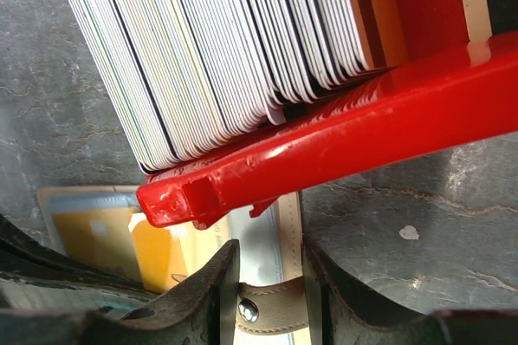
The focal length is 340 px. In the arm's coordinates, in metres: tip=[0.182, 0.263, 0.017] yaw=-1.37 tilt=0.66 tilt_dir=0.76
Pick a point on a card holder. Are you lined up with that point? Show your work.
Card holder: pixel (82, 221)
Going straight down, the gripper lands at: (275, 244)
Error right in the image: about -0.127 m
Error up in the image: about -0.007 m, ignoring height (the point only appears above the landing spot because of the viewpoint)
Image right, in the arm's axes = (cos(yaw), sin(yaw)) = (cos(-1.37), sin(-1.37)) = (0.199, -0.980)
Image up, in the arm's axes = (-sin(yaw), cos(yaw)) = (0.980, 0.199)
Move = error right * image right + error up * image up = -0.127 * (0.199, -0.980) + (-0.007) * (0.980, 0.199) = (-0.032, 0.123) m
Target = tip + move = (0.182, 0.263) + (-0.032, 0.123) = (0.150, 0.386) m
Length of the move = sqrt((-0.032)^2 + 0.123^2) = 0.127 m
Lined up (within 0.02 m)? 0.127 >= 0.02, so no
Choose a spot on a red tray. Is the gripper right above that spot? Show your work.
Red tray: pixel (346, 131)
Going straight down, the gripper lands at: (275, 244)
Error right in the image: about 0.043 m
Error up in the image: about 0.061 m
Image right, in the arm's axes = (cos(yaw), sin(yaw)) = (cos(-1.37), sin(-1.37)) = (0.199, -0.980)
Image up, in the arm's axes = (-sin(yaw), cos(yaw)) = (0.980, 0.199)
Move = error right * image right + error up * image up = 0.043 * (0.199, -0.980) + 0.061 * (0.980, 0.199) = (0.068, -0.030) m
Target = tip + move = (0.182, 0.263) + (0.068, -0.030) = (0.250, 0.233) m
Length of the move = sqrt(0.068^2 + (-0.030)^2) = 0.074 m
Lined up (within 0.02 m)? 0.074 >= 0.02, so no
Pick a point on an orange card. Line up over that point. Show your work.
Orange card: pixel (160, 250)
Going straight down, the gripper lands at: (275, 244)
Error right in the image: about -0.063 m
Error up in the image: about -0.012 m
Image right, in the arm's axes = (cos(yaw), sin(yaw)) = (cos(-1.37), sin(-1.37)) = (0.199, -0.980)
Image up, in the arm's axes = (-sin(yaw), cos(yaw)) = (0.980, 0.199)
Move = error right * image right + error up * image up = -0.063 * (0.199, -0.980) + (-0.012) * (0.980, 0.199) = (-0.024, 0.059) m
Target = tip + move = (0.182, 0.263) + (-0.024, 0.059) = (0.158, 0.322) m
Length of the move = sqrt((-0.024)^2 + 0.059^2) = 0.064 m
Lined up to begin with (within 0.02 m)? 0.064 >= 0.02, so no
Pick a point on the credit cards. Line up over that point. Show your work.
Credit cards: pixel (216, 61)
Going straight down, the gripper lands at: (275, 244)
Error right in the image: about 0.007 m, ignoring height (the point only appears left of the landing spot because of the viewpoint)
Error up in the image: about 0.073 m
Image right, in the arm's axes = (cos(yaw), sin(yaw)) = (cos(-1.37), sin(-1.37)) = (0.199, -0.980)
Image up, in the arm's axes = (-sin(yaw), cos(yaw)) = (0.980, 0.199)
Move = error right * image right + error up * image up = 0.007 * (0.199, -0.980) + 0.073 * (0.980, 0.199) = (0.073, 0.008) m
Target = tip + move = (0.182, 0.263) + (0.073, 0.008) = (0.255, 0.271) m
Length of the move = sqrt(0.073^2 + 0.008^2) = 0.073 m
Lined up to begin with (within 0.02 m)? 0.073 >= 0.02, so no
